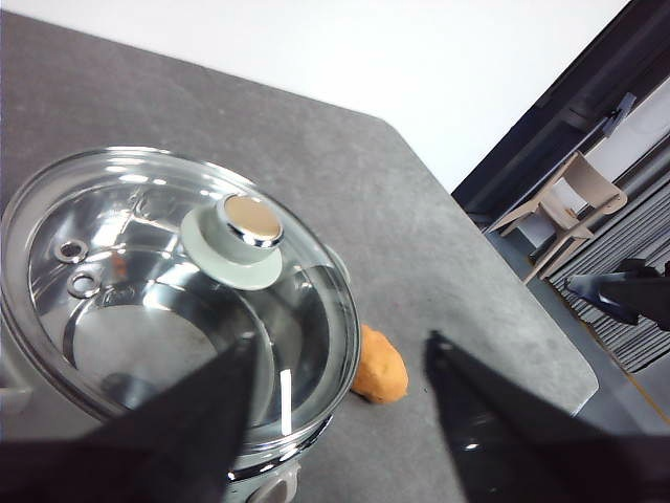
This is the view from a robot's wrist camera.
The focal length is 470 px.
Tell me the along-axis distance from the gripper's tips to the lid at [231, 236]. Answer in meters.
0.148 meters
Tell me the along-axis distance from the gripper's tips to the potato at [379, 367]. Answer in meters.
0.308 meters
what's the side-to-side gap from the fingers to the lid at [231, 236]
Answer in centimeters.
left: 6.5 centimeters
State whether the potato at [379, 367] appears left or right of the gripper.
right
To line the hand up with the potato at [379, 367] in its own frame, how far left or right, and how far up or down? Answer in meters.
right: 0.038 meters, then down: 0.215 meters
